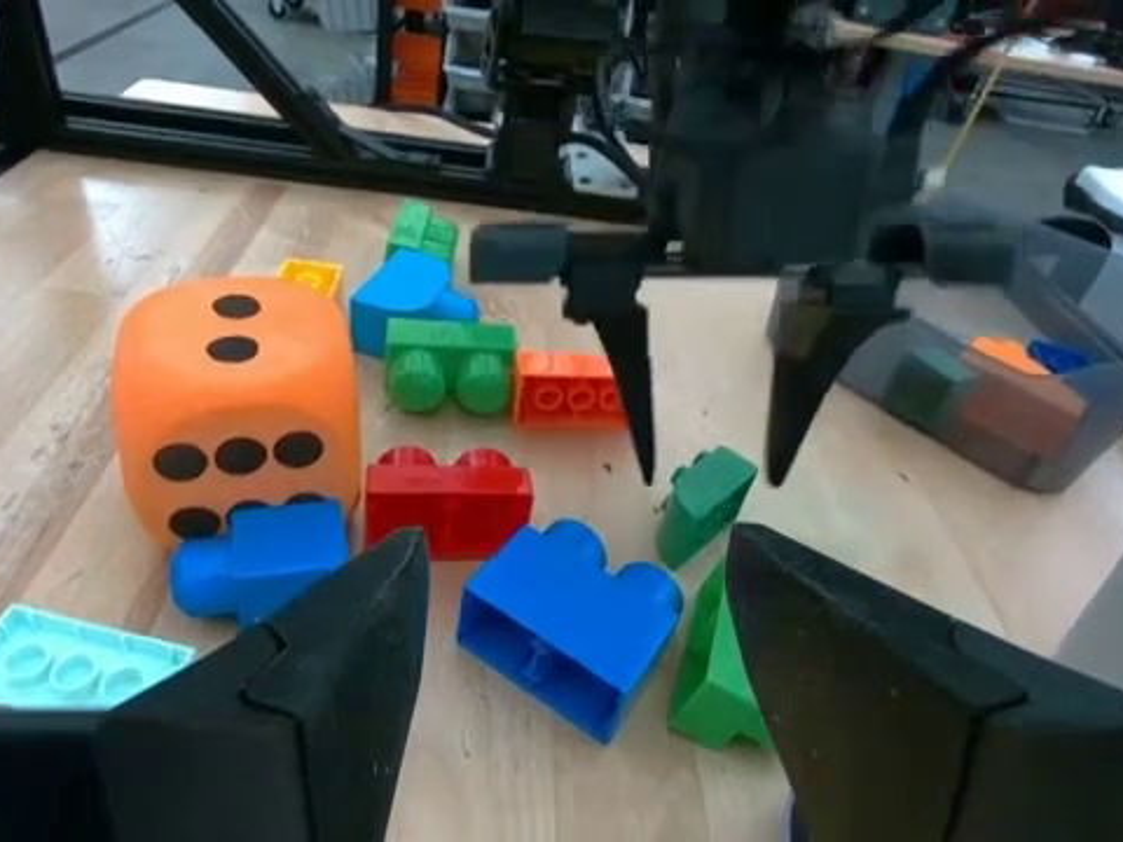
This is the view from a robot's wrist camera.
Operator: Looking at the blue block at [562, 623], how wide is it? Use a full sentence.
Robot: The width of the blue block at [562, 623] is 6.4 cm.
Operator: Can you estimate how wide the orange die at [235, 375] actually is? Use a full sentence.
Robot: A gripper closing on the orange die at [235, 375] needs an opening of about 7.8 cm.
Operator: What's the z-distance of the blue block at [562, 623] from the camera? Use a full sentence.
Robot: The depth of the blue block at [562, 623] is 24.7 cm.
Operator: How much distance lies between the blue block at [562, 623] and the orange die at [235, 375], point to point? Reply in plain English.
Robot: Straight-line distance, the blue block at [562, 623] to the orange die at [235, 375]: 13.3 cm.
